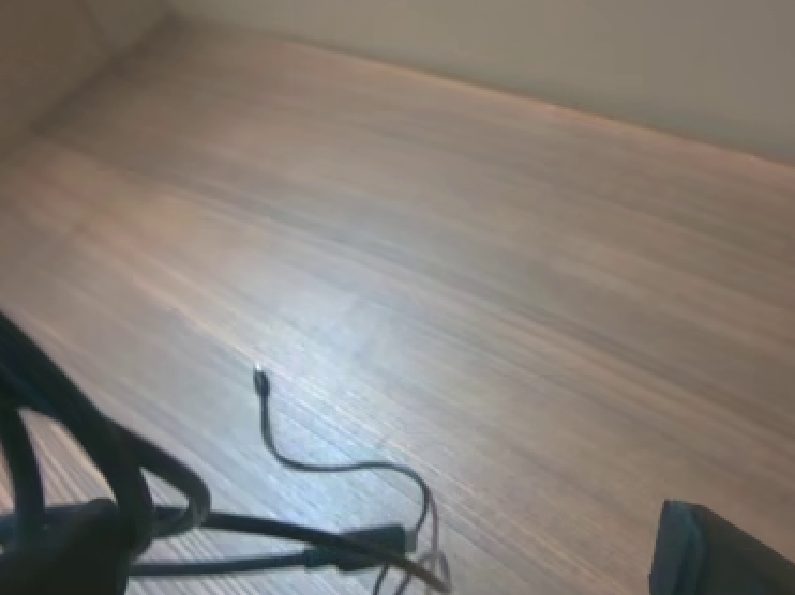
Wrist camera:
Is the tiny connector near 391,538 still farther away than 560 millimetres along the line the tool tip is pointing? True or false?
false
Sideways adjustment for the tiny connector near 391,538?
8 millimetres left
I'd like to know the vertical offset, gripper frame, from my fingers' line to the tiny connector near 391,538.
285 millimetres down
